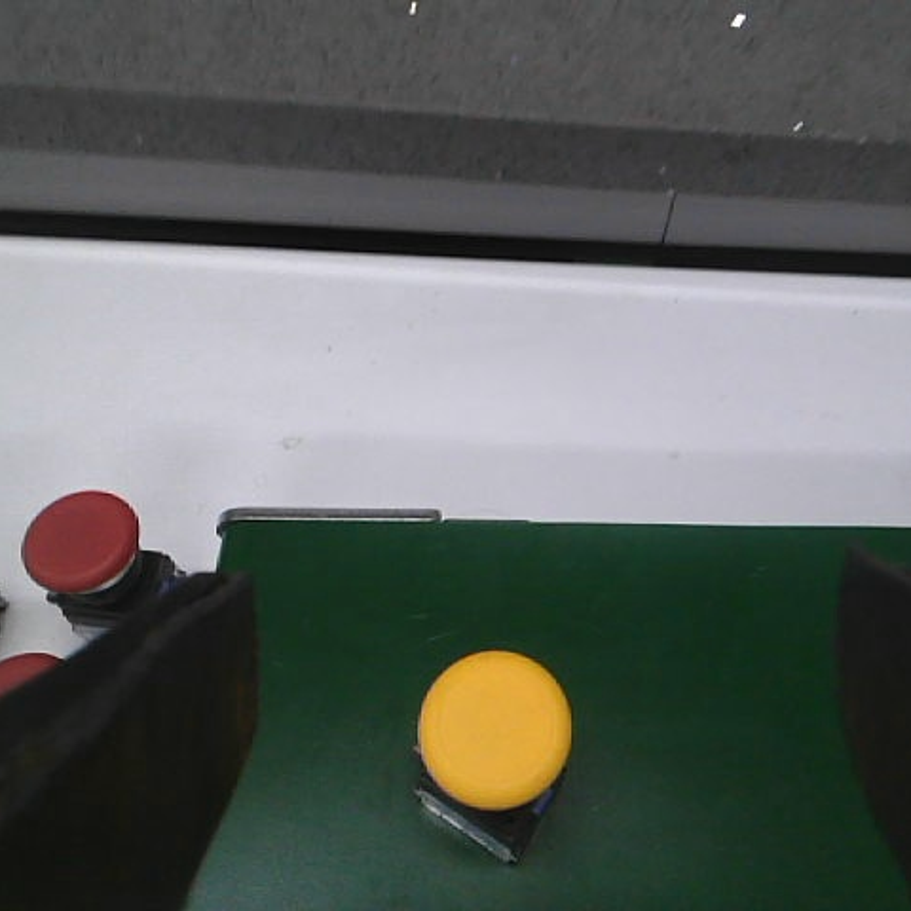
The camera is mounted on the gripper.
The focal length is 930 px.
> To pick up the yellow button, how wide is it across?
~3.8 cm
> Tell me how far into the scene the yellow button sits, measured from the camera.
~23.7 cm
